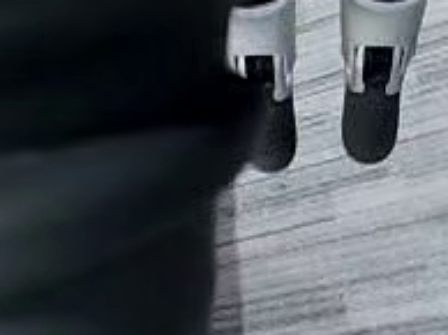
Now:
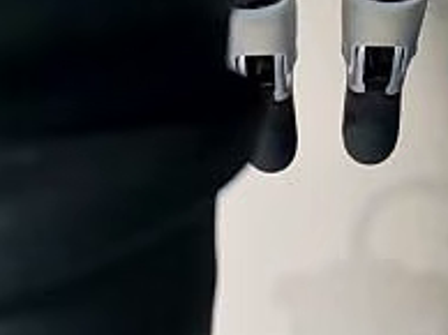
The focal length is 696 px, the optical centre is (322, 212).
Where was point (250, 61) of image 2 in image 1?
on the gripper
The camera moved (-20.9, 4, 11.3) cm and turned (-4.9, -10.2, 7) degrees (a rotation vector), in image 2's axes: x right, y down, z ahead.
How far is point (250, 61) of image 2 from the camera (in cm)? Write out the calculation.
In image 1: it moves with the camera, so can't triangulate
Depth ≈ 14.1 cm
